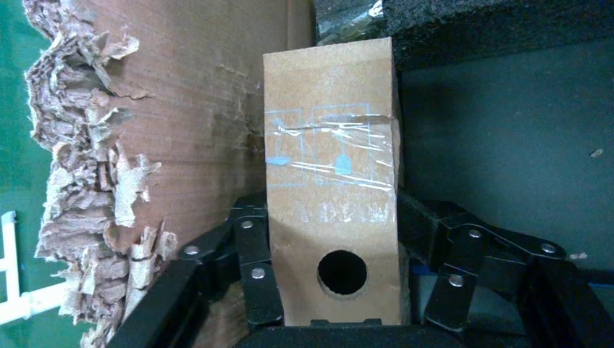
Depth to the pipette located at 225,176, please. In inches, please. Not visible.
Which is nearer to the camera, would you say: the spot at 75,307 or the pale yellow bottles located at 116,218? Not found.
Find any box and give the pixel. 329,167
